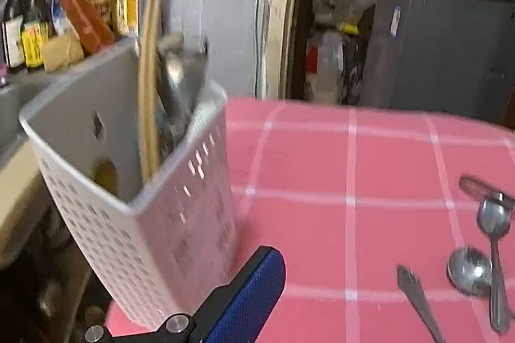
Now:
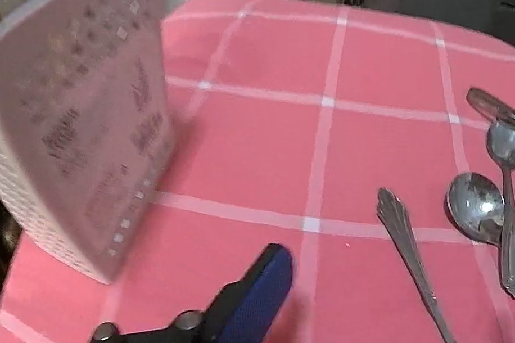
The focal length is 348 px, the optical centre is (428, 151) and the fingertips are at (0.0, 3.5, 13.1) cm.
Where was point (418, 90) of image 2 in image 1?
[420, 183]
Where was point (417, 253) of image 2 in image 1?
[429, 307]
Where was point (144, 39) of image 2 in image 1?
[219, 173]
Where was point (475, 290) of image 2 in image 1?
[473, 332]
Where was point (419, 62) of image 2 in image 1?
[419, 158]
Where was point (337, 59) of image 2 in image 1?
[353, 163]
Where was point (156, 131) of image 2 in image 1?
[228, 235]
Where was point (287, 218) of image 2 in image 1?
[333, 291]
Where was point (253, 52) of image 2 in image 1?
[285, 161]
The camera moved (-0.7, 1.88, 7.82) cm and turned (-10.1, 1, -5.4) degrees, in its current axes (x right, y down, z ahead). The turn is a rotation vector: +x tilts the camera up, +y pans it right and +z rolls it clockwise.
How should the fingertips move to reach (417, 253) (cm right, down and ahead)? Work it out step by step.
Match in image 1: (429, 307)
Lens distortion: too large to triangulate
Depth by eye ≈ 18.7 cm
Right of the camera ≈ -0.6 cm
Down from the camera ≈ 5.7 cm
Offset = (right, down, depth) - fingertips = (-0.6, 5.7, 18.7) - (0.0, 3.5, 13.1) = (-0.6, 2.2, 5.6) cm
Is that point where the fingertips would close? no
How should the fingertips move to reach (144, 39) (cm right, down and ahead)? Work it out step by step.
Match in image 1: (219, 173)
Lens distortion: too large to triangulate
Depth by eye ≈ 11.3 cm
Right of the camera ≈ -13.0 cm
Down from the camera ≈ -5.1 cm
Offset = (right, down, depth) - fingertips = (-13.0, -5.1, 11.3) - (0.0, 3.5, 13.1) = (-13.0, -8.6, -1.8) cm
Is that point where the fingertips would close? no
